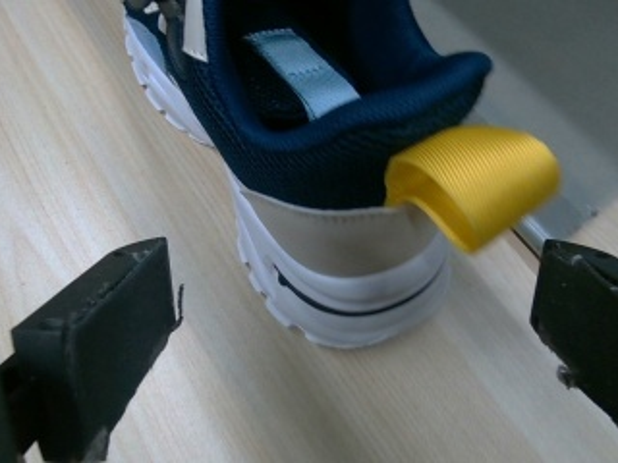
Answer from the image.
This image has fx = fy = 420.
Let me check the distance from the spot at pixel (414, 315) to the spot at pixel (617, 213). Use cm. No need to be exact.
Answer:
12 centimeters
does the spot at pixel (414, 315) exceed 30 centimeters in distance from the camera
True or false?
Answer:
False
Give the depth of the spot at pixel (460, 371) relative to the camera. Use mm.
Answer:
167 millimeters
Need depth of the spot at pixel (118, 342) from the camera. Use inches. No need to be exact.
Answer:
3 inches
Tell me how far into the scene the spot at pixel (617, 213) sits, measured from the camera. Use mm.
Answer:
192 millimeters
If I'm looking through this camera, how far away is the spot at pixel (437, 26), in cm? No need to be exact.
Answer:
23 centimeters
